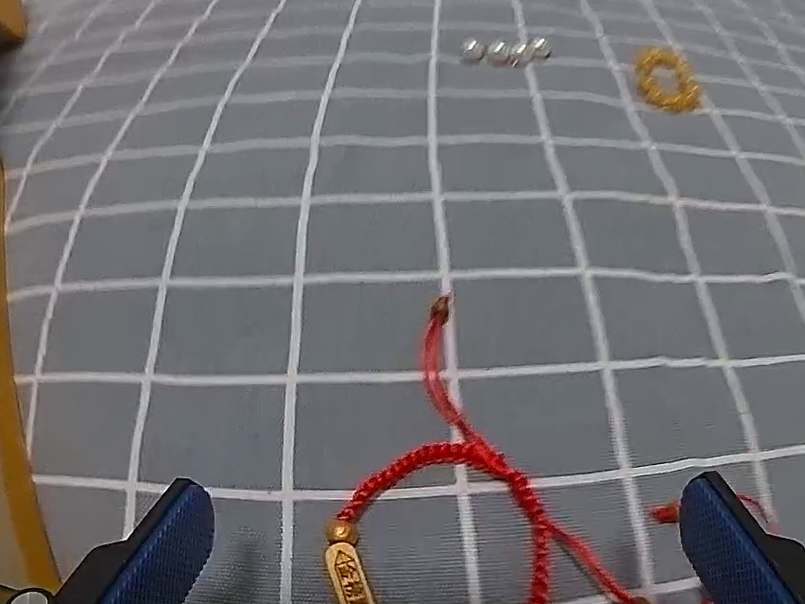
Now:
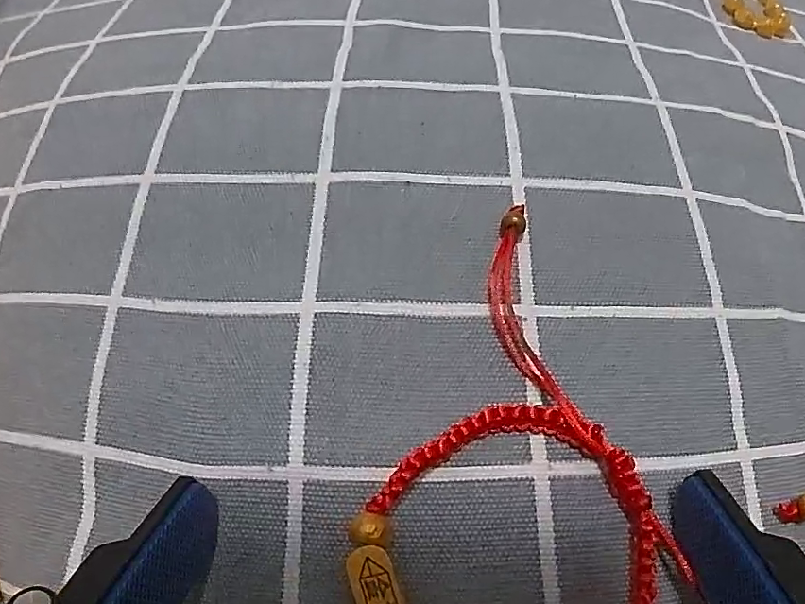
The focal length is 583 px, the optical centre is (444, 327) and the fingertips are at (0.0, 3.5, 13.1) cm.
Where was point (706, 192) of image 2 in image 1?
[600, 268]
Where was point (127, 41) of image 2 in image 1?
[133, 158]
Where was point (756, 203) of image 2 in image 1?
[647, 271]
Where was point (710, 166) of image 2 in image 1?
[607, 244]
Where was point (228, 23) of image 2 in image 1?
[216, 143]
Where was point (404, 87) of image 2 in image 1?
[358, 201]
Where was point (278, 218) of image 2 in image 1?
[266, 312]
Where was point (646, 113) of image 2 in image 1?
[553, 206]
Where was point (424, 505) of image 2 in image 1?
[379, 515]
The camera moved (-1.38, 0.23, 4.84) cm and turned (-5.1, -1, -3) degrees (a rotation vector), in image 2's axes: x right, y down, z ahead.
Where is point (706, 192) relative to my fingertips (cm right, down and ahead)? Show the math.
Same point in image 1: (600, 268)
Lens distortion: too large to triangulate
Depth ≈ 15.4 cm
Right of the camera ≈ 7.6 cm
Down from the camera ≈ -3.9 cm
From the fingertips = (right, down, depth) - fingertips = (7.6, -3.9, 15.4) - (0.0, 3.5, 13.1) = (7.6, -7.4, 2.3) cm
Between the fingers? no
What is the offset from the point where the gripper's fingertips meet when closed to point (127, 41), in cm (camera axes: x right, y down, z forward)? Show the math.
Same point in image 1: (133, 158)
Lens distortion: too large to triangulate
Depth ≈ 17.3 cm
Right of the camera ≈ -11.8 cm
Down from the camera ≈ -10.6 cm
From the fingertips = (right, down, depth) - fingertips = (-11.8, -10.6, 17.3) - (0.0, 3.5, 13.1) = (-11.8, -14.1, 4.2) cm
Between the fingers? no
